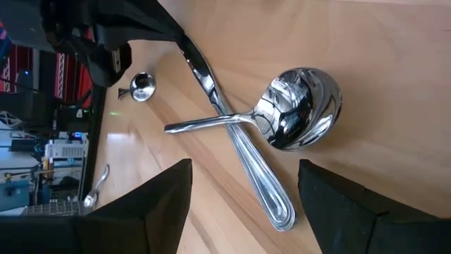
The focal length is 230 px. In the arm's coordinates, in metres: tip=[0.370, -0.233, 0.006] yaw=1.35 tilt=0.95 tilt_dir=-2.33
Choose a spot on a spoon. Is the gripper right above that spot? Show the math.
Spoon: pixel (293, 116)
Going straight down, the gripper lands at: (276, 166)
Offset right in the image ~ 0.025 m
Offset up in the image ~ 0.023 m
Image right, in the arm's axes = (cos(yaw), sin(yaw)) = (cos(1.35), sin(1.35)) = (0.219, 0.976)
Image up, in the arm's axes = (-sin(yaw), cos(yaw)) = (-0.976, 0.219)
Move = offset right * image right + offset up * image up = 0.025 * (0.219, 0.976) + 0.023 * (-0.976, 0.219) = (-0.017, 0.029) m
Target = tip + move = (0.370, -0.233) + (-0.017, 0.029) = (0.353, -0.204) m
Length of the move = sqrt((-0.017)**2 + 0.029**2) = 0.034 m
Lined up (within 0.02 m)? 0.034 >= 0.02, so no
